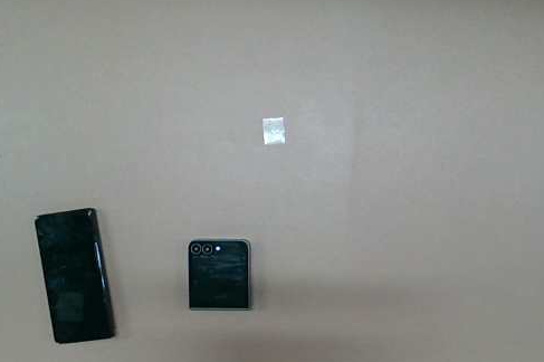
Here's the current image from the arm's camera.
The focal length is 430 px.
**Question:** Looking at the squarish phone at (219, 275), how wide is it? A rough figure will do. Reply in plain English.
**Answer:** 7 cm, roughly.

